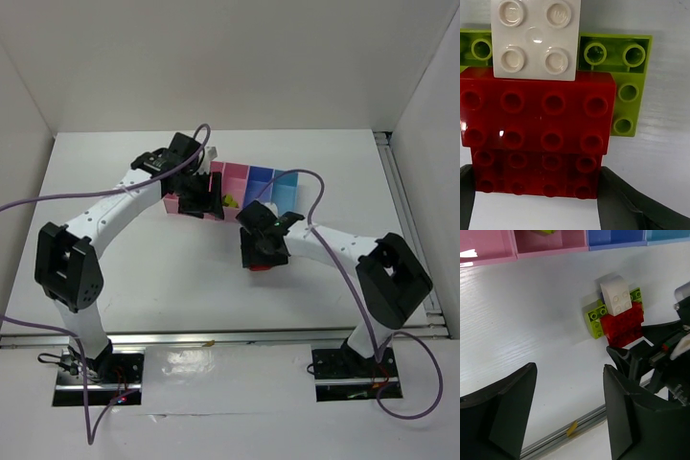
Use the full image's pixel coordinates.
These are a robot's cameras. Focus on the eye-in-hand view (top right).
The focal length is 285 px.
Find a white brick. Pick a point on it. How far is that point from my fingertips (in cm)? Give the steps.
Where the fingertips would meet: at (535, 172), depth ~ 14.9 cm
White brick: at (535, 30), depth ~ 10.1 cm
Forward = object depth - fingertip depth = 10.1 - 14.9 = -4.8 cm
Right of the fingertips ~ 0.2 cm
Down from the fingertips ~ -5.7 cm
Distance = sqrt(forward**2 + right**2 + down**2) = sqrt((-4.8)**2 + 0.2**2 + (-5.7)**2) = 7.5 cm
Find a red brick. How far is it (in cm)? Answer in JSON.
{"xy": [533, 109], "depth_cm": 11.4}
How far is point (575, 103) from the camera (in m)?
0.112
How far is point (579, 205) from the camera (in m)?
0.202
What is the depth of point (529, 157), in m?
0.130
